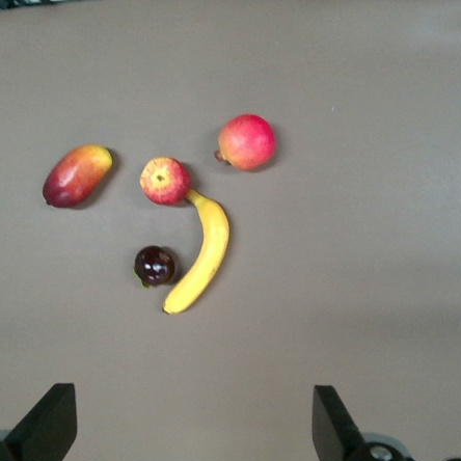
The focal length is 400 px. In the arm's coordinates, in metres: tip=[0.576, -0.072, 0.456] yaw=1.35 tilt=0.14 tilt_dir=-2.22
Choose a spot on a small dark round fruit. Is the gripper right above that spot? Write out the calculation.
Small dark round fruit: pixel (155, 264)
Spot straight below the gripper: (251, 284)
Offset right in the picture ≈ -0.137 m
Offset up in the picture ≈ 0.035 m
Picture right, in the arm's axes = (cos(yaw), sin(yaw)) = (cos(1.35), sin(1.35)) = (0.219, 0.976)
Picture up, in the arm's axes = (-sin(yaw), cos(yaw)) = (-0.976, 0.219)
Move = offset right × picture right + offset up × picture up = -0.137 × (0.219, 0.976) + 0.035 × (-0.976, 0.219) = (-0.064, -0.126) m
Target = tip + move = (0.576, -0.072) + (-0.064, -0.126) = (0.512, -0.198) m
Distance to move = √((-0.064)² + (-0.126)²) = 0.141 m
Lined up (within 0.02 m)? 0.141 ≥ 0.02, so no
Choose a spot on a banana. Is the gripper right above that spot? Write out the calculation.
Banana: pixel (193, 282)
Spot straight below the gripper: (251, 284)
Offset right in the picture ≈ -0.083 m
Offset up in the picture ≈ 0.006 m
Picture right, in the arm's axes = (cos(yaw), sin(yaw)) = (cos(1.35), sin(1.35)) = (0.219, 0.976)
Picture up, in the arm's axes = (-sin(yaw), cos(yaw)) = (-0.976, 0.219)
Move = offset right × picture right + offset up × picture up = -0.083 × (0.219, 0.976) + 0.006 × (-0.976, 0.219) = (-0.024, -0.080) m
Target = tip + move = (0.576, -0.072) + (-0.024, -0.080) = (0.552, -0.152) m
Distance to move = √((-0.024)² + (-0.080)²) = 0.084 m
Lined up (within 0.02 m)? 0.084 ≥ 0.02, so no
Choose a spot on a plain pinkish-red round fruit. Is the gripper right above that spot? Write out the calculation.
Plain pinkish-red round fruit: pixel (247, 139)
Spot straight below the gripper: (251, 284)
Offset right in the picture ≈ 0.002 m
Offset up in the picture ≈ 0.203 m
Picture right, in the arm's axes = (cos(yaw), sin(yaw)) = (cos(1.35), sin(1.35)) = (0.219, 0.976)
Picture up, in the arm's axes = (-sin(yaw), cos(yaw)) = (-0.976, 0.219)
Move = offset right × picture right + offset up × picture up = 0.002 × (0.219, 0.976) + 0.203 × (-0.976, 0.219) = (-0.198, 0.046) m
Target = tip + move = (0.576, -0.072) + (-0.198, 0.046) = (0.378, -0.026) m
Distance to move = √((-0.198)² + 0.046²) = 0.203 m
Lined up (within 0.02 m)? 0.203 ≥ 0.02, so no
